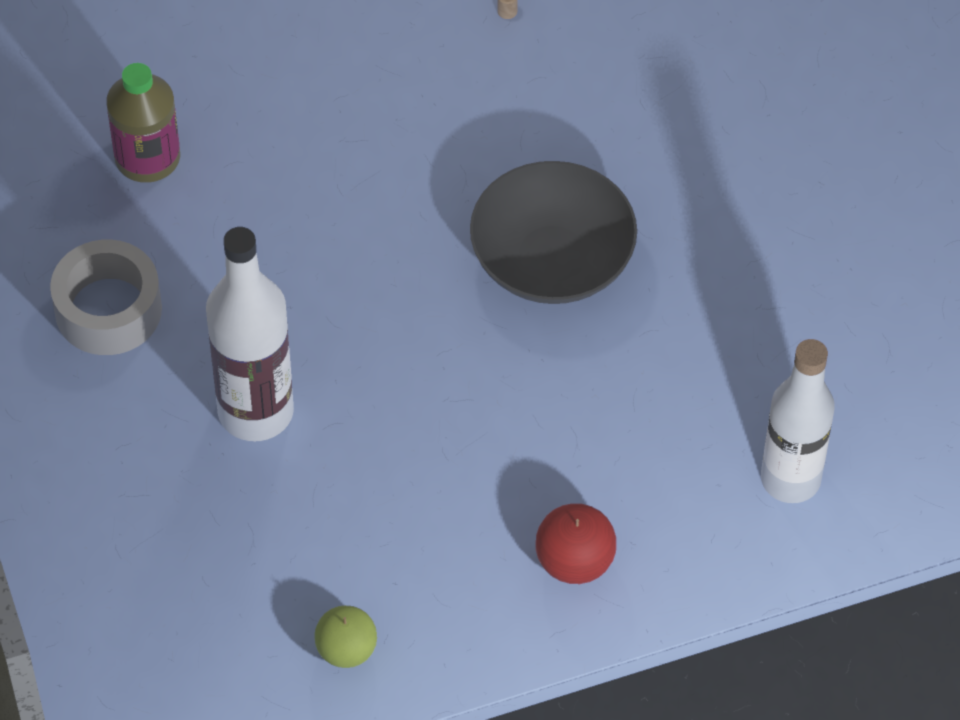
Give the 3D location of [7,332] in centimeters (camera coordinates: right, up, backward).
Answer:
(-47.7, 2.8, -345.9)

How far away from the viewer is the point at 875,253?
11.538ft

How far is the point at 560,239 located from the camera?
11.544ft

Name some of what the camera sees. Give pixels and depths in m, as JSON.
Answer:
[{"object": "bottle", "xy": [249, 345], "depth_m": 3.243}]

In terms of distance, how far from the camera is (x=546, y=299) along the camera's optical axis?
3.428 meters

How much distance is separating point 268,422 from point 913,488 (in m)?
0.638

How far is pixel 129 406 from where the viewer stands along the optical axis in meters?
3.414

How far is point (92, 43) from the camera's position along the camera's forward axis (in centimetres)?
365.2

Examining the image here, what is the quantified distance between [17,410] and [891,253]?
0.903m

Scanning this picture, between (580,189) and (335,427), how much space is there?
367 mm

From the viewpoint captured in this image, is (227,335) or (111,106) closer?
(227,335)

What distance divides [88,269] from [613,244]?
0.535 meters

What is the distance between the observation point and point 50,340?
3.455 m

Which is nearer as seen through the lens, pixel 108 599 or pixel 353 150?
pixel 108 599

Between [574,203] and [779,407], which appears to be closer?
[779,407]

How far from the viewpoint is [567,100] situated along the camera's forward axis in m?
3.617

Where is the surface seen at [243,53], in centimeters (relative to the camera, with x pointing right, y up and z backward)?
(-25.2, 32.6, -364.7)

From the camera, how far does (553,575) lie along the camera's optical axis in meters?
3.281
